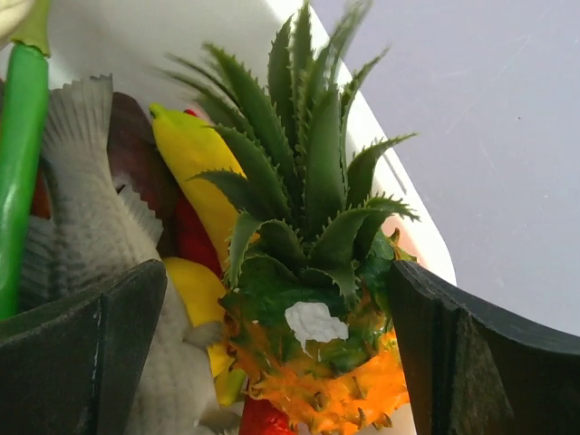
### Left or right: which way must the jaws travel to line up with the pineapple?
right

